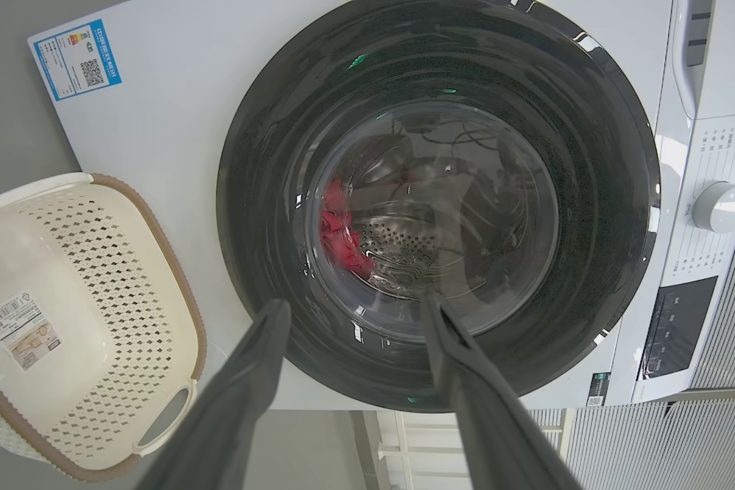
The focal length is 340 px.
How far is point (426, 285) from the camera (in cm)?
47.5
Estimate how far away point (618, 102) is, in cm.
29.7
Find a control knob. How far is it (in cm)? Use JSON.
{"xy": [721, 207], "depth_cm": 34.2}
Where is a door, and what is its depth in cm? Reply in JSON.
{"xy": [253, 209], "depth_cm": 39.2}
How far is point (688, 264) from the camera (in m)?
0.385
